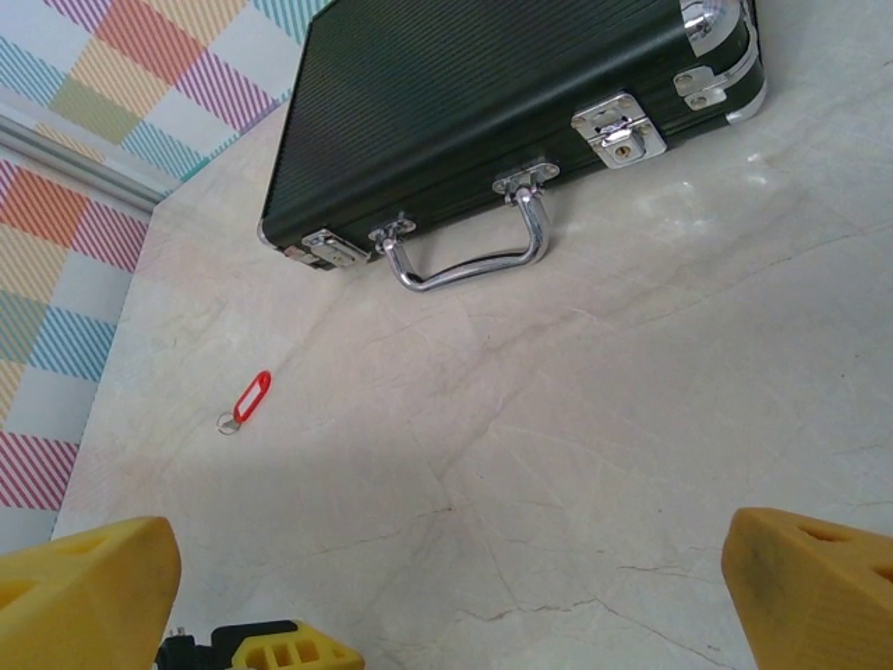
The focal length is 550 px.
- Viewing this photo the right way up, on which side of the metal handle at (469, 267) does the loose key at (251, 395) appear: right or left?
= left
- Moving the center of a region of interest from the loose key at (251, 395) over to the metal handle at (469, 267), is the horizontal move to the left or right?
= right
